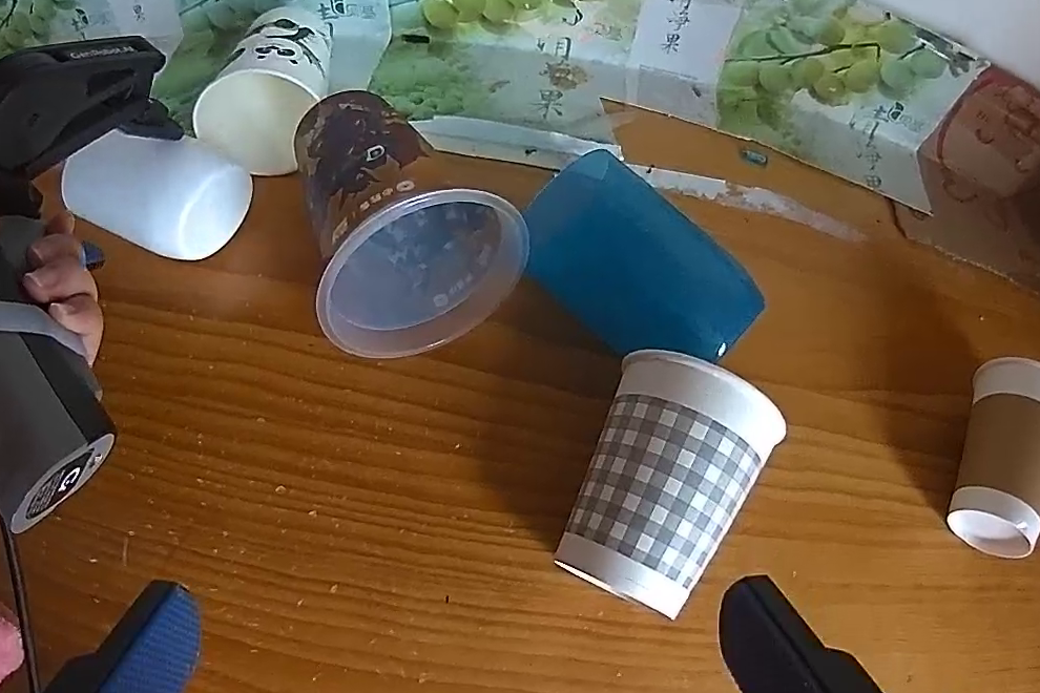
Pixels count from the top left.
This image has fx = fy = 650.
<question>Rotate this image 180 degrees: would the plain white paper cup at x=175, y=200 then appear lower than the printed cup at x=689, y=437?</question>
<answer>yes</answer>
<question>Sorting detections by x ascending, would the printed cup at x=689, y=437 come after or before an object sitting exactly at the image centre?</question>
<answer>after</answer>
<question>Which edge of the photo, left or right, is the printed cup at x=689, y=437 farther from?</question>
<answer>left</answer>
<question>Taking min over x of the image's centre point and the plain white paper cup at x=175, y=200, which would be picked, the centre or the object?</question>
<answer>the object</answer>
